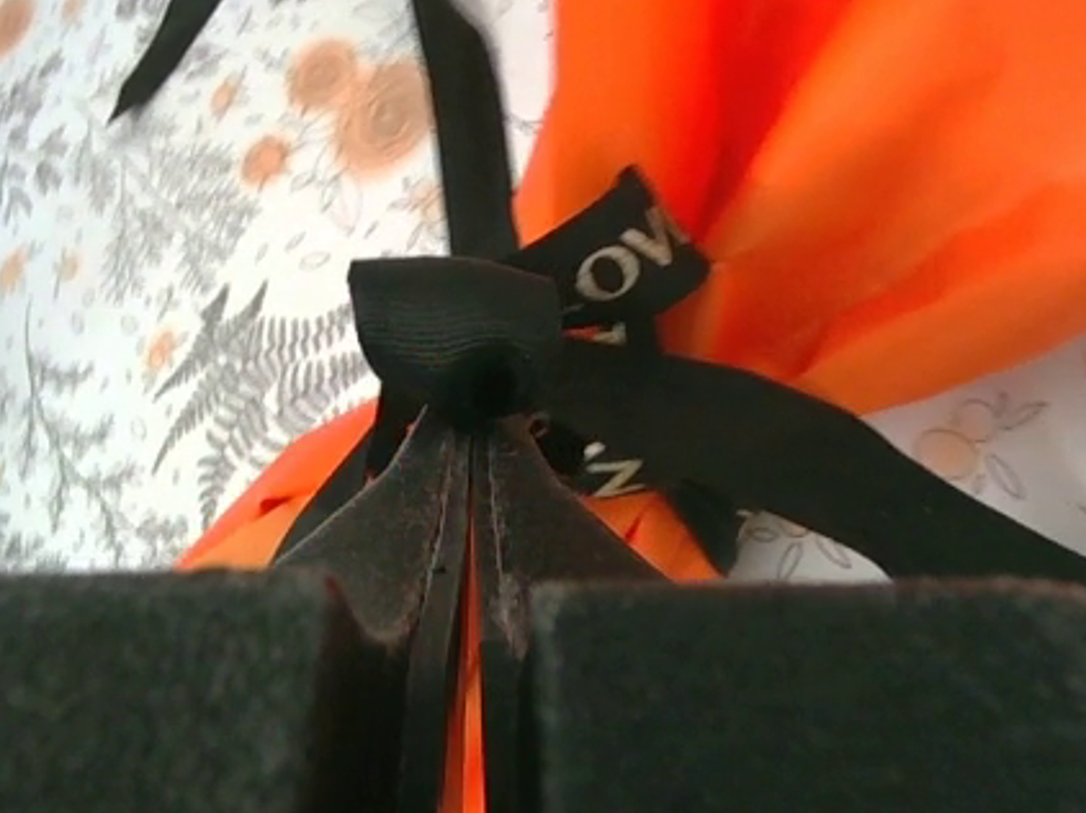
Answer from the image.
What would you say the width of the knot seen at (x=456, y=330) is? 2.4 cm
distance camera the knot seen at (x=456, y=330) 12.0 cm
